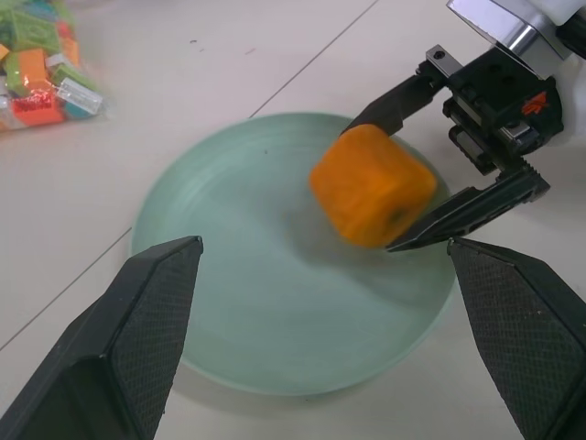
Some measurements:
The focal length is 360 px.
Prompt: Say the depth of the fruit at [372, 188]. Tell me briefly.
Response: 16.8 centimeters, roughly.

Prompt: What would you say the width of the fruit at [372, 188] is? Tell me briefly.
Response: About 5.8 centimeters.

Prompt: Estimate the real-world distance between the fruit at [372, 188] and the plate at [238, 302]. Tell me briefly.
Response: Just about 9.4 centimeters.

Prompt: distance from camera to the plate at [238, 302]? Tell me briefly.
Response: Depth: 19.7 centimeters.

